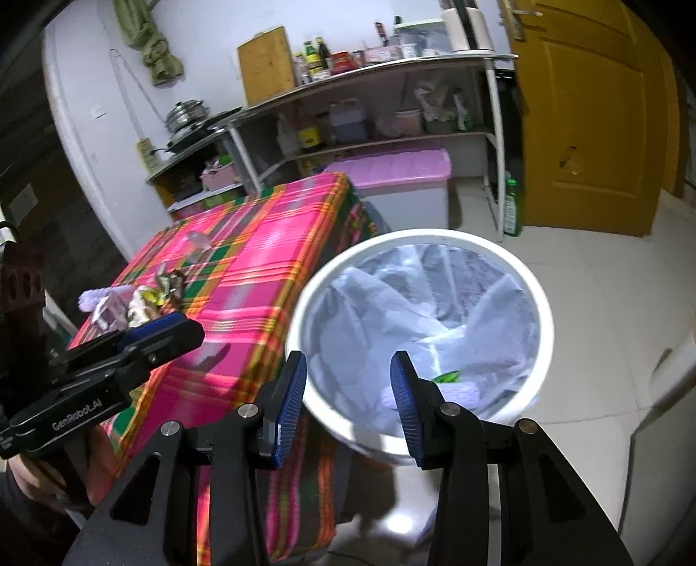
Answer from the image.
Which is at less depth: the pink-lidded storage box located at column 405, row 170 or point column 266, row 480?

point column 266, row 480

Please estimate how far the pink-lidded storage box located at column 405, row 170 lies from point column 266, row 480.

96.7 centimetres

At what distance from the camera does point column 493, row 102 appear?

58.7 centimetres

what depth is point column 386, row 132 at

102.0 centimetres

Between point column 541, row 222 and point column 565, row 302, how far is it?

42.6 centimetres

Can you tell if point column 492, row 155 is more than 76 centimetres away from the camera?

yes

